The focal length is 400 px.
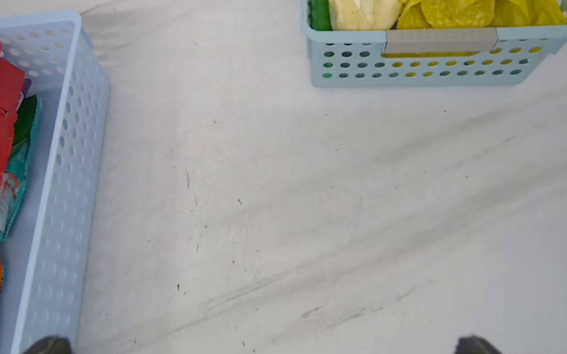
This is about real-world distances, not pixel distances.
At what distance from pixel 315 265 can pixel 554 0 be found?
0.263 meters

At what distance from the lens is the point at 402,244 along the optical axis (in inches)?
12.94

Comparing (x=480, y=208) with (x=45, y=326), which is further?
(x=480, y=208)

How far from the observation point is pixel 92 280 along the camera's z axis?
32.8 centimetres

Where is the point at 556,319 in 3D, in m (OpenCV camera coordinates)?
(0.195, 0.093, 0.307)

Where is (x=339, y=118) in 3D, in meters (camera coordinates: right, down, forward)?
(0.051, -0.052, 0.369)

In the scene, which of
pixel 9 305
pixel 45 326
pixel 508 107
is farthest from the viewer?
pixel 508 107

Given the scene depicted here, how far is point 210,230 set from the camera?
33.7 cm

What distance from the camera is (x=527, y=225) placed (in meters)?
0.331

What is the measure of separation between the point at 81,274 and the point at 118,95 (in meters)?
0.165

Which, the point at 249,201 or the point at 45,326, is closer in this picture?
the point at 45,326

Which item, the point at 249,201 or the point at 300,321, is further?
the point at 249,201

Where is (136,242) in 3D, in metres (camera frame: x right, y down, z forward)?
(-0.126, 0.051, 0.337)

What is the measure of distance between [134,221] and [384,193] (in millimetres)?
216

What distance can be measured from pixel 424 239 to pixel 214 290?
172mm

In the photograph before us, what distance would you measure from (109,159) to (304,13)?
21.6 centimetres

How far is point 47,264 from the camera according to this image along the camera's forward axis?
273 mm

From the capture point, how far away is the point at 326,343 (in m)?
0.306

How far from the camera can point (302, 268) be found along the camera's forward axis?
325 millimetres

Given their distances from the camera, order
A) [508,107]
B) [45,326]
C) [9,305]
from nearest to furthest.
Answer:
[45,326] → [9,305] → [508,107]

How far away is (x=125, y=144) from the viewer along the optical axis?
1.205ft

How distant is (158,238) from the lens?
13.26 inches

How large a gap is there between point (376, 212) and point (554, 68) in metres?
0.221
